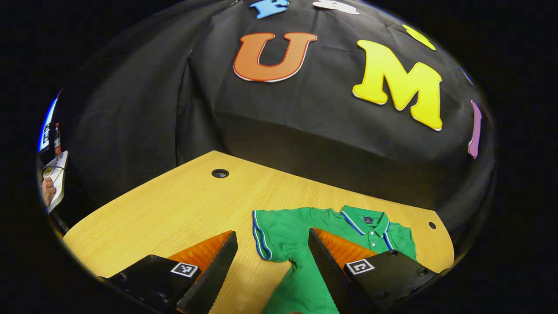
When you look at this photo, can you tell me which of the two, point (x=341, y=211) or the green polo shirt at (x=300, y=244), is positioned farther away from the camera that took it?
point (x=341, y=211)
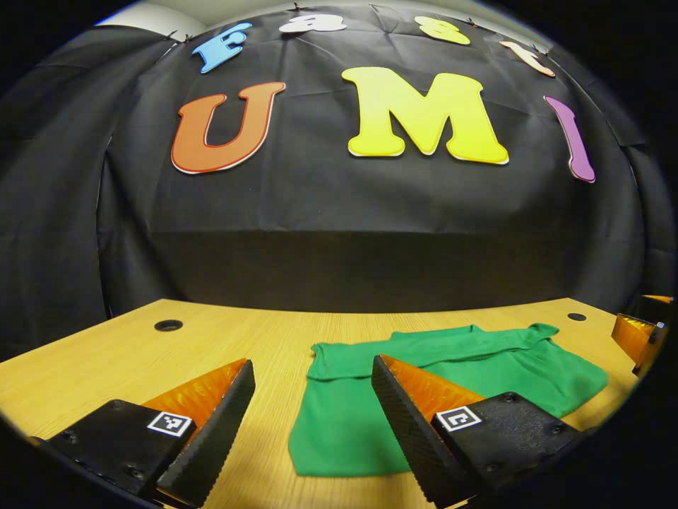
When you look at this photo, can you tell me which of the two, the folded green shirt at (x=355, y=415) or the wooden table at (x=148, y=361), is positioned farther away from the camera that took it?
wooden table
